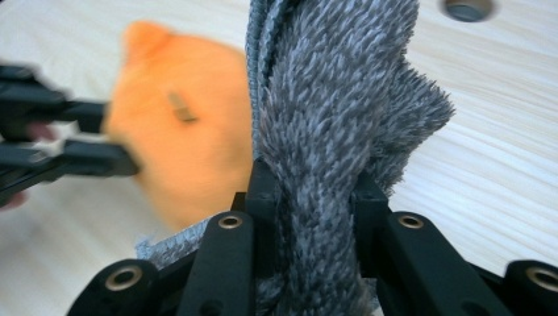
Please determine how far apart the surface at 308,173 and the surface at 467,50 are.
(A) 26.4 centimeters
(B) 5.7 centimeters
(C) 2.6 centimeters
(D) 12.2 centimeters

(A) 26.4 centimeters

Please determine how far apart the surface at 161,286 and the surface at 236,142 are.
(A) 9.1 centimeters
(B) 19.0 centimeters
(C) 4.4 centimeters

(A) 9.1 centimeters

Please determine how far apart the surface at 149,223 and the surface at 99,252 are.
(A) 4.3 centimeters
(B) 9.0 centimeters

(A) 4.3 centimeters

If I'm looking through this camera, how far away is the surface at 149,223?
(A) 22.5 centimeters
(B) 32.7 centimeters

(A) 22.5 centimeters

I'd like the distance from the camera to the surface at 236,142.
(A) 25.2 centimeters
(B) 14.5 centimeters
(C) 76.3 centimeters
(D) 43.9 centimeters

(B) 14.5 centimeters

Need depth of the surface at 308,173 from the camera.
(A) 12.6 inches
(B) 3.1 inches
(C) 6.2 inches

(B) 3.1 inches

